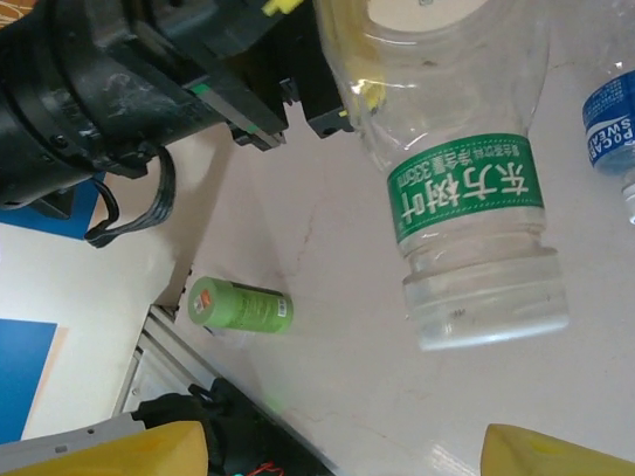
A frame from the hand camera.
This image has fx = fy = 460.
**Question:** For a viewer looking at a mirror reflection of this photo, which item sits on the left-hand side, the blue-labelled bottle at <625, 46> or the green bottle at <219, 304>?
**Answer:** the blue-labelled bottle

**Question:** Is the right half of the image free of the blue-labelled bottle at <625, 46>?
**Answer:** no

**Question:** If this image were a map with north pointing up, which of the green bottle at <219, 304> or the blue-labelled bottle at <625, 46> would lie further north?
**Answer:** the blue-labelled bottle

